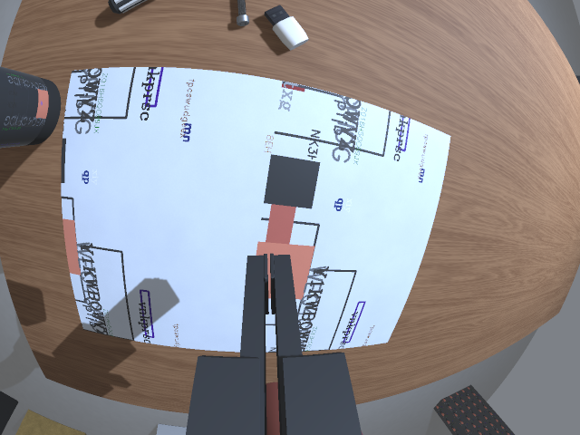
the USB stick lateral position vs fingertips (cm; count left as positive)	-1.2
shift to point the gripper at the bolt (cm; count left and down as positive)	1.5, -12.1
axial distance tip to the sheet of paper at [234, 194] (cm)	6.4
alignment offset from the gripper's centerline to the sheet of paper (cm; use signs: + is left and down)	2.1, -0.7
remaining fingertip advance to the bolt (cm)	8.8
